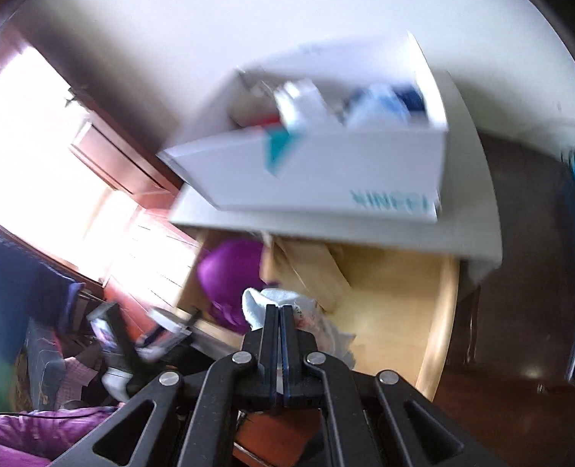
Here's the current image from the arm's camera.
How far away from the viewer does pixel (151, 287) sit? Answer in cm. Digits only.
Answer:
124.4
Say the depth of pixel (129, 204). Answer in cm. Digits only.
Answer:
188.5
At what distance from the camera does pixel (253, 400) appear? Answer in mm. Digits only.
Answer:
61
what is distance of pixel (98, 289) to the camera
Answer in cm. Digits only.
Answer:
142.5
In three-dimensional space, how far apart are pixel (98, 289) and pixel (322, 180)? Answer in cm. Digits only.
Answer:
206.6
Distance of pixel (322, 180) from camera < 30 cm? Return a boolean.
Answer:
True
